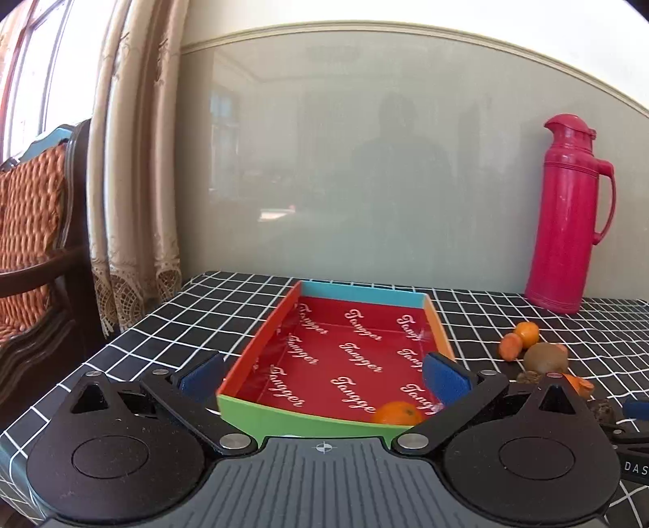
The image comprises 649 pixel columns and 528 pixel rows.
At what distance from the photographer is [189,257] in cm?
67.6

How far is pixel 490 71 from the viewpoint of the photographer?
17.75 inches

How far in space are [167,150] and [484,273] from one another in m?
0.717

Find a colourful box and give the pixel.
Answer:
(235, 390)

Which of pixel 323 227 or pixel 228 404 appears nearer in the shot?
pixel 228 404

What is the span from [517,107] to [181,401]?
715 mm

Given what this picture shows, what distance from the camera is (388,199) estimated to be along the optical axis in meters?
0.573

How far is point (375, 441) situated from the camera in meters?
0.061

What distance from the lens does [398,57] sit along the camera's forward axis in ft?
1.572

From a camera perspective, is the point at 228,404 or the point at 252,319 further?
the point at 252,319

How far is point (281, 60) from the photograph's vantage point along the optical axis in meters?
0.515

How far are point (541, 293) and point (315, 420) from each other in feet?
1.766

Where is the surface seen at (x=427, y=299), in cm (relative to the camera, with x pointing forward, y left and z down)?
(35.6, -12.6, 2.4)

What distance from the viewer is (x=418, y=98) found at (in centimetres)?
50.2

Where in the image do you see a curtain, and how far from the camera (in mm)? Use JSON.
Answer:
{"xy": [134, 163], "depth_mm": 503}

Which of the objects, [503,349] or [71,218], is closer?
[503,349]

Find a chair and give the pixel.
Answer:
[33, 228]

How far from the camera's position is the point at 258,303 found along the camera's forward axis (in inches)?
18.42

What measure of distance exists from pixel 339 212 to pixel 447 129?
281 mm

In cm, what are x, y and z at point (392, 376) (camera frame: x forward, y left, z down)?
(29.8, -7.0, 10.0)
